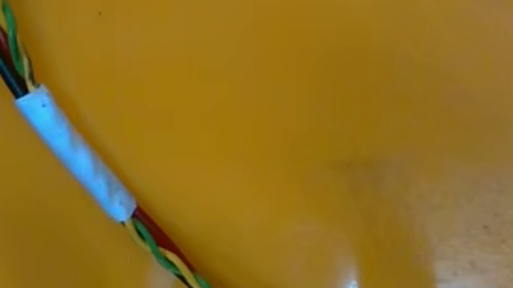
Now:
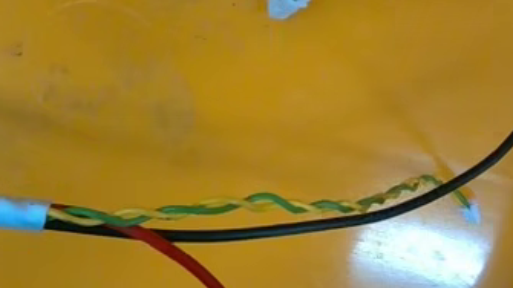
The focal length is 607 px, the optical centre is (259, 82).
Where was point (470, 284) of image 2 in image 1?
out of view
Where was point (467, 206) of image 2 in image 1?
out of view
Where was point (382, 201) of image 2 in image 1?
out of view
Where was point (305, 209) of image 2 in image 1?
out of view
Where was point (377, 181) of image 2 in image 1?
out of view
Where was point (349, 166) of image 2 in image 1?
out of view
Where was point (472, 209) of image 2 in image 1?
out of view
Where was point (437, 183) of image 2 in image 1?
out of view
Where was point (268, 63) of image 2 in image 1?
out of view
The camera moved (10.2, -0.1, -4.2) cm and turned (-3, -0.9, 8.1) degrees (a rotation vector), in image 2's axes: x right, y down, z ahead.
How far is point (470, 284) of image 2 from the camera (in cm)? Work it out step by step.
Same point in image 1: out of view, so can't triangulate
Depth ~ 16.2 cm
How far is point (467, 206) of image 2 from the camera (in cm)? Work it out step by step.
Same point in image 1: out of view, so can't triangulate
Depth ~ 15.1 cm
